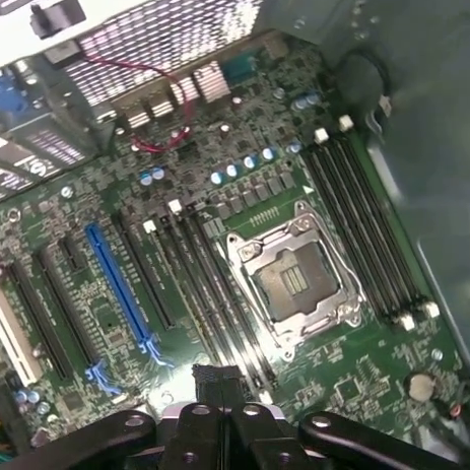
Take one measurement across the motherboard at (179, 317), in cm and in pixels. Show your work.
True size ≈ 30.6 cm
Endpoints: (15, 401), (391, 210)
Apparent size = √((391 − 15)² + (401 − 210)²) = 422 px
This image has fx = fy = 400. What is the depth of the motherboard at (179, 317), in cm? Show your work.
Distance from the camera = focal length × true size ÷ apparent size = 400 × 30.6 ÷ 422 = 29.0 cm
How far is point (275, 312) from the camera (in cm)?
29.3
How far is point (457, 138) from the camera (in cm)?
21.4
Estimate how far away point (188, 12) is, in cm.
19.2
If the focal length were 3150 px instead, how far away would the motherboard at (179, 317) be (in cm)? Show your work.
Distance from the camera = focal length × true size ÷ apparent size = 3150 × 30.6 ÷ 422 = 228.4 cm
